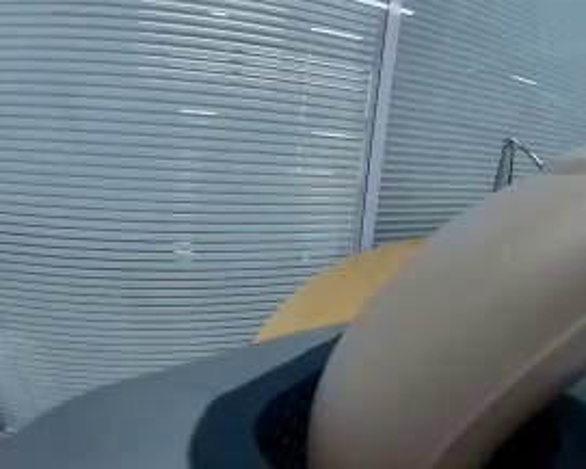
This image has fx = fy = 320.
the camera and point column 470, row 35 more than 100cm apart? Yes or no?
no
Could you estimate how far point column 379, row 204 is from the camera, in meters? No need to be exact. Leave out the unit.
0.76
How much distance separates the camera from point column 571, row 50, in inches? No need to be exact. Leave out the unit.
26
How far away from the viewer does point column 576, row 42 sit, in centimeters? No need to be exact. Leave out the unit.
66
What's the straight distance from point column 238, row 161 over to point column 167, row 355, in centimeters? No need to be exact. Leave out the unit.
49
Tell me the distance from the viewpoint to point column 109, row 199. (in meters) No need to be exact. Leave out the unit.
0.66
